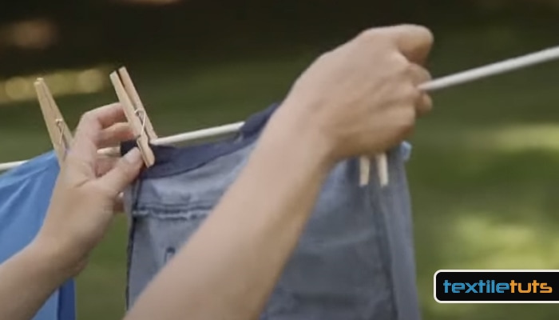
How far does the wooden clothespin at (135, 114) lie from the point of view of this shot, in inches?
47 inches

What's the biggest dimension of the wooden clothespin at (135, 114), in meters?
0.08 meters

